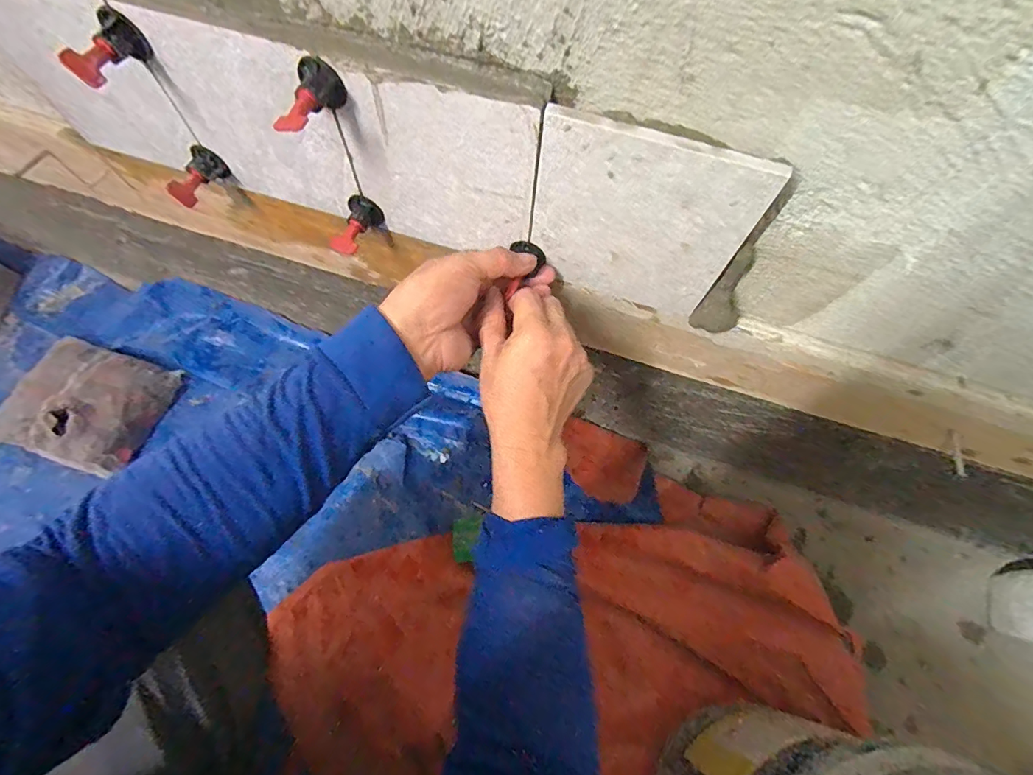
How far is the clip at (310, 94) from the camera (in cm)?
29.2
